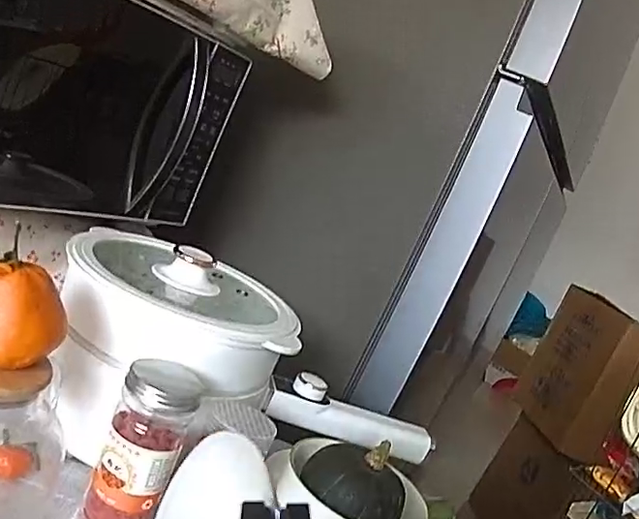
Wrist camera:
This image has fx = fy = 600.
Seen from the camera, the white pot located at [175, 324] lies at a depth of 45.1 cm.
The camera's distance to the red-filled jar located at [141, 470] comes out to 39.2 cm.
Given the spot at [483, 343] and the spot at [340, 46], the farther one from the lens is the spot at [483, 343].
